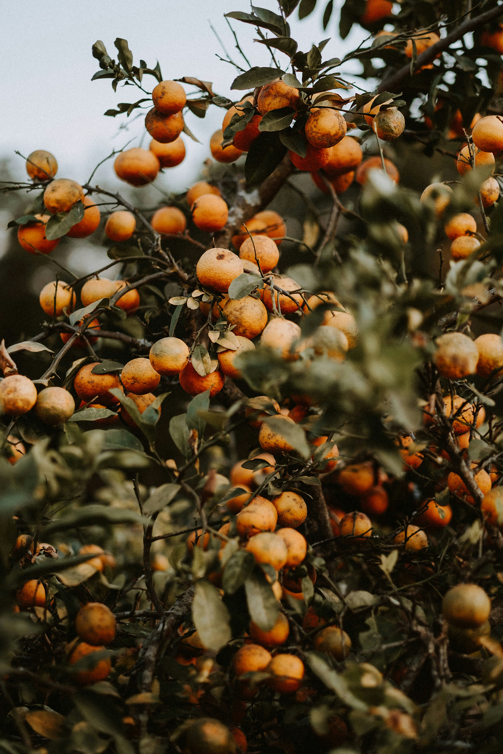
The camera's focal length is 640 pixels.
**Question:** Would you mind estimating how wide the blemished orange seen at (95, 670) is?
**Answer:** 0.059m

**Question:** Give me the longest visible dimension of the green leaf seen at (210, 617).
**Answer:** 0.092m

**Question:** Please check if the green leaf seen at (210, 617)'s width goes beyond 0.026m.
**Answer:** yes

**Question:** Let's figure out how wide the yellow-orange fruit seen at (466, 606) is.
**Answer:** 0.063m

**Question:** Where along the depth axis is the yellow-orange fruit seen at (466, 606), counting from the camera?
**Answer:** 0.830m

**Question:** Compute the depth of the green leaf seen at (210, 617) in camera coordinates.
**Answer:** 0.835m

**Question:** Looking at this photo, what's the depth of the blemished orange seen at (95, 670)?
**Answer:** 0.893m

